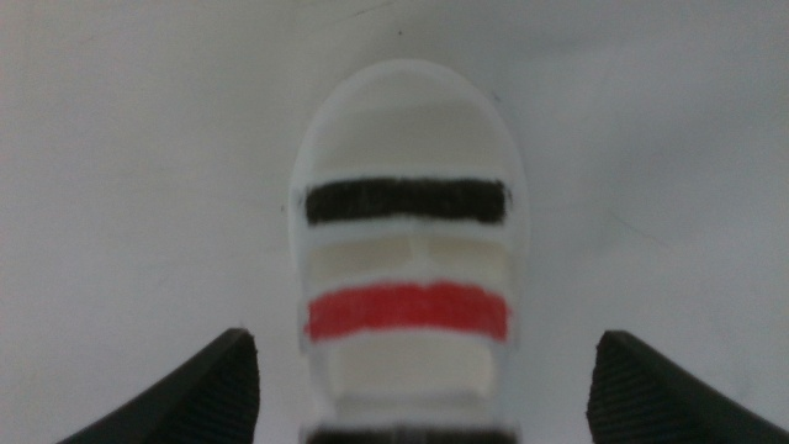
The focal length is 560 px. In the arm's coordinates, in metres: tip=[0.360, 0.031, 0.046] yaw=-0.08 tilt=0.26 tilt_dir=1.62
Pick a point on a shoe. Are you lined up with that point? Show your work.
Shoe: at (407, 271)
Going straight down, the gripper lands at: (420, 375)
Offset right in the picture ≈ -0.003 m
Offset up in the picture ≈ 0.025 m
Picture right, in the arm's axes = (cos(yaw), sin(yaw)) = (cos(-0.08), sin(-0.08)) = (0.997, -0.080)
Picture up, in the arm's axes = (-sin(yaw), cos(yaw)) = (0.080, 0.997)
Move = offset right × picture right + offset up × picture up = -0.003 × (0.997, -0.080) + 0.025 × (0.080, 0.997) = (-0.001, 0.025) m
New position = tip + move = (0.360, 0.031) + (-0.001, 0.025) = (0.359, 0.056) m
Length of the move = √((-0.001)² + 0.025²) = 0.025 m
Lined up (within 0.02 m)? 0.025 ≥ 0.02, so no
